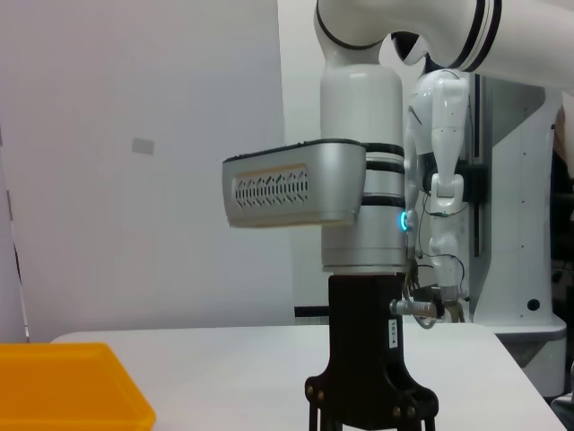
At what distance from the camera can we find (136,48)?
0.754m

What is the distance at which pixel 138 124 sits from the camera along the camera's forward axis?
0.774 meters

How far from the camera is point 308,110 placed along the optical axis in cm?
260.2

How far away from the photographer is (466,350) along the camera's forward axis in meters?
0.661

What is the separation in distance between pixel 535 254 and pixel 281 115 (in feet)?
5.006

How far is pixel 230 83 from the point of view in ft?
2.488

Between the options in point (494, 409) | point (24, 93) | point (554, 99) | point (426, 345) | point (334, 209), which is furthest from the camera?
point (554, 99)

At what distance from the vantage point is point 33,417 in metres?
0.431

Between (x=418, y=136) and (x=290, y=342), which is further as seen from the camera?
(x=418, y=136)

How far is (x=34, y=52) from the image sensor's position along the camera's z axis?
760mm

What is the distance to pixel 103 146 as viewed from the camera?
78.1 centimetres

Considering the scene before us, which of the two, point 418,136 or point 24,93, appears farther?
point 418,136

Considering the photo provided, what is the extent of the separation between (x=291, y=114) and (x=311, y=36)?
365 millimetres

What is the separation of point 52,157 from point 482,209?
1.601 meters

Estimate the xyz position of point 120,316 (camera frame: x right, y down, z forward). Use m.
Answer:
(-0.241, 0.149, 0.827)

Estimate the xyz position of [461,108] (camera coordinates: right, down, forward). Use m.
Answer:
(0.592, -0.359, 1.804)

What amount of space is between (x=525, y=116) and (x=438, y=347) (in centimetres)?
145.2
